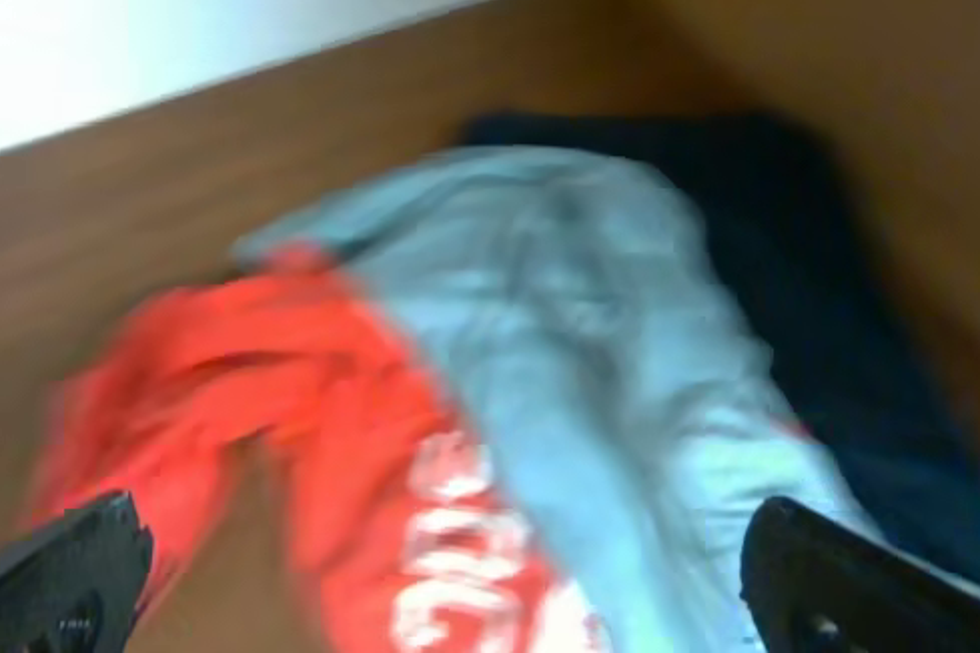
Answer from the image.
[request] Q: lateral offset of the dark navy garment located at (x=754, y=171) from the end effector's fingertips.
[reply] 21.3 centimetres to the right.
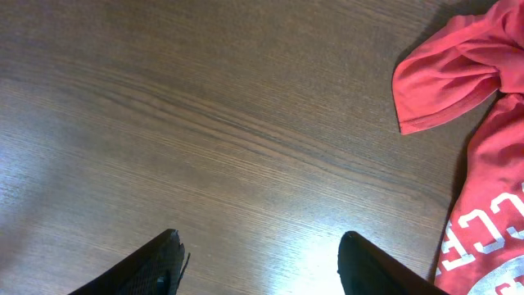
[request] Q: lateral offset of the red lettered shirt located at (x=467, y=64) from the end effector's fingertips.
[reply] 22.3 centimetres to the right.
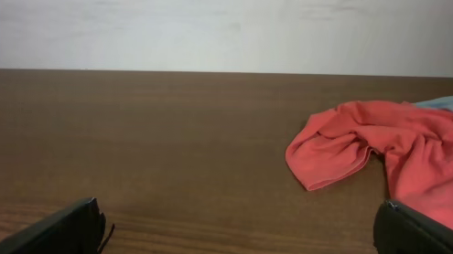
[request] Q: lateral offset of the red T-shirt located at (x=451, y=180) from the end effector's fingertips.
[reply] 22.0 centimetres to the right.
